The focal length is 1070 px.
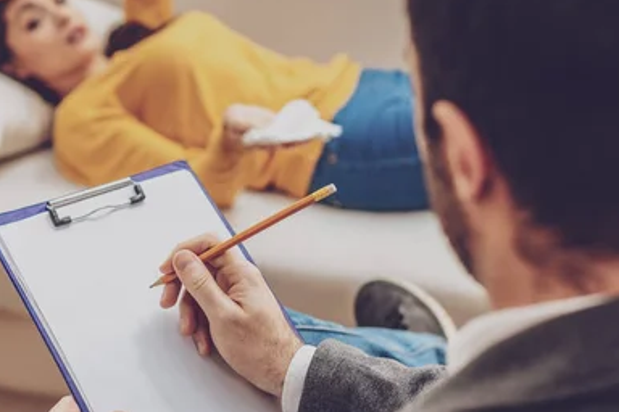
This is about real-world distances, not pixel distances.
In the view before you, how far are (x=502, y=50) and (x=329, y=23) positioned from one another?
1509 mm

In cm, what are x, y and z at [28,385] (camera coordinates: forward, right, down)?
(168, -44, 28)

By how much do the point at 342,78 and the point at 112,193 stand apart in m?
0.86

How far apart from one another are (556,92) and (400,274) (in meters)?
0.99

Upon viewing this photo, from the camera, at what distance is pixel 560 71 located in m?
0.55

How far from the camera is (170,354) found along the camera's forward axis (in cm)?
98

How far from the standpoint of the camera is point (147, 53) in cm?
180

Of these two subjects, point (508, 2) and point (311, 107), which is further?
point (311, 107)

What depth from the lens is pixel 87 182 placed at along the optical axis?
5.65 feet

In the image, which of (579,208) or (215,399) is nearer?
(579,208)

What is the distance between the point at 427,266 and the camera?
1.55 m

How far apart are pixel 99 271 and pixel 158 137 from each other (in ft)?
2.35

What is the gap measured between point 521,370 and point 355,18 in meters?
1.52

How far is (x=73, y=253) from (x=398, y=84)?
960 millimetres

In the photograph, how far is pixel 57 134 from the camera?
176 centimetres

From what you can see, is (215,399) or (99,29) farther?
(99,29)

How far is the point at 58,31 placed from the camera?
6.06ft

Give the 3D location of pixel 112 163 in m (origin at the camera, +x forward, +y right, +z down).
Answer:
(1.68, -0.31, -0.07)

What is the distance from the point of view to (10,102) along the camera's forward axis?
1750 mm

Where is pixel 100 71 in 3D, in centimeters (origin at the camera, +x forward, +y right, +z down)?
(187, -37, -24)

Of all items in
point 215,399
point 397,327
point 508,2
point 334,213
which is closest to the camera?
point 508,2

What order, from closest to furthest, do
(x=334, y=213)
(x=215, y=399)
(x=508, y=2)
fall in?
(x=508, y=2) < (x=215, y=399) < (x=334, y=213)

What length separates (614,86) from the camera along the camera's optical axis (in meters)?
0.55
